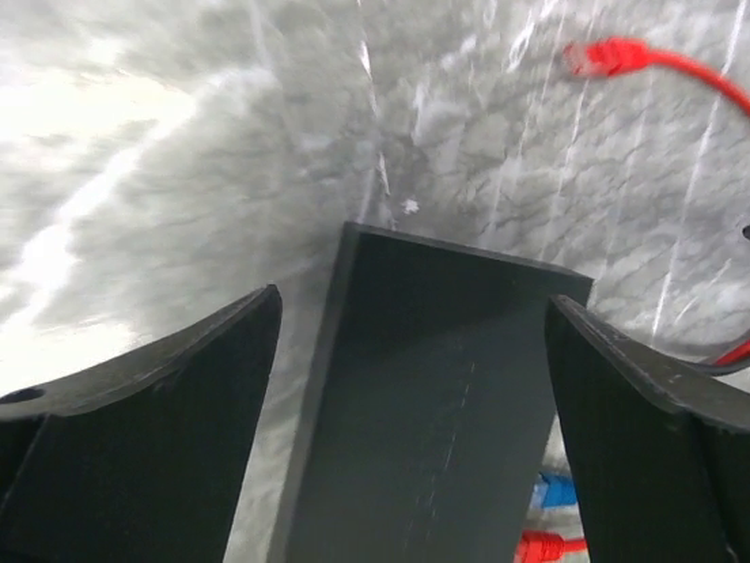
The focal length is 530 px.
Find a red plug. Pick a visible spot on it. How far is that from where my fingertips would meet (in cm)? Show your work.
Where the fingertips would meet: pixel (411, 303), depth ≈ 14.9 cm
Red plug: pixel (617, 56), depth ≈ 22.8 cm
Ahead = object depth − fingertip depth = 22.8 − 14.9 = 7.9 cm
Right of the fingertips ≈ 8.6 cm
Down from the fingertips ≈ -9.7 cm
Total distance = √(ahead² + right² + down²) = √(7.9² + 8.6² + (-9.7)²) = 15.2 cm
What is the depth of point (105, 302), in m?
0.17
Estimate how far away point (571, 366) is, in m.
0.12
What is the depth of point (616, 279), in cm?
25.1
